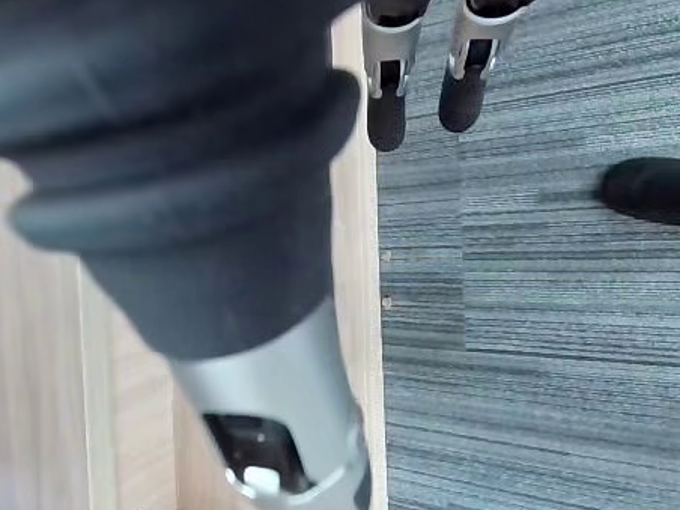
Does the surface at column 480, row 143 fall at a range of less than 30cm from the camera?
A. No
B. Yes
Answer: A
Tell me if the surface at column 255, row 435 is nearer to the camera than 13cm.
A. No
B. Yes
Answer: B
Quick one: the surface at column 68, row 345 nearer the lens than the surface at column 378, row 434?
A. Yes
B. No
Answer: A
